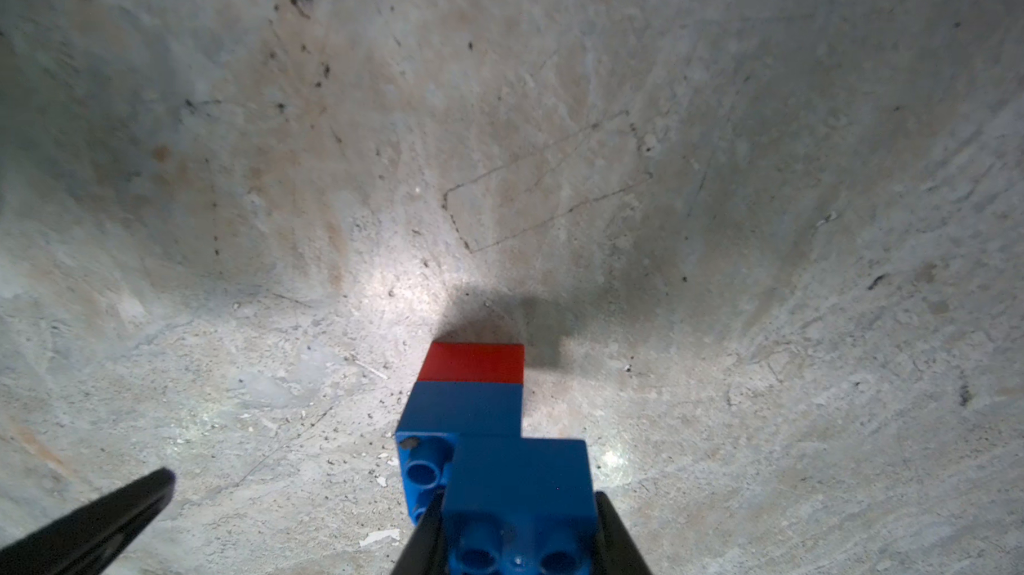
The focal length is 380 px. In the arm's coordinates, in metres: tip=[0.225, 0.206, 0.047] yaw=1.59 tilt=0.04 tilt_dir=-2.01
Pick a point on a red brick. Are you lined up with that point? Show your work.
Red brick: at (475, 363)
Going straight down, the gripper lands at: (513, 513)
Gap right in the image ≈ -0.014 m
Gap up in the image ≈ 0.018 m
Image right, in the arm's axes = (cos(yaw), sin(yaw)) = (cos(1.59), sin(1.59)) = (-0.019, 1.000)
Image up, in the arm's axes = (-sin(yaw), cos(yaw)) = (-1.000, -0.019)
Move = gap right · image right + gap up · image up = -0.014 · (-0.019, 1.000) + 0.018 · (-1.000, -0.019) = (-0.018, -0.014) m
Goal = tip + move = (0.225, 0.206) + (-0.018, -0.014) = (0.207, 0.192) m
Length of the move = √((-0.018)² + (-0.014)²) = 0.023 m
Lined up (within 0.02 m)? 0.023 ≥ 0.02, so no
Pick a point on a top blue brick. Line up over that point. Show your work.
Top blue brick: at (520, 484)
Going straight down, the gripper lands at: (513, 513)
Gap right in the image ≈ 0.001 m
Gap up in the image ≈ 0.015 m
Image right, in the arm's axes = (cos(yaw), sin(yaw)) = (cos(1.59), sin(1.59)) = (-0.019, 1.000)
Image up, in the arm's axes = (-sin(yaw), cos(yaw)) = (-1.000, -0.019)
Move = gap right · image right + gap up · image up = 0.001 · (-0.019, 1.000) + 0.015 · (-1.000, -0.019) = (-0.015, 0.001) m
Goal = tip + move = (0.225, 0.206) + (-0.015, 0.001) = (0.210, 0.207) m
Length of the move = √((-0.015)² + 0.001²) = 0.015 m
Lined up already (within 0.02 m)? 0.015 < 0.02, so yes
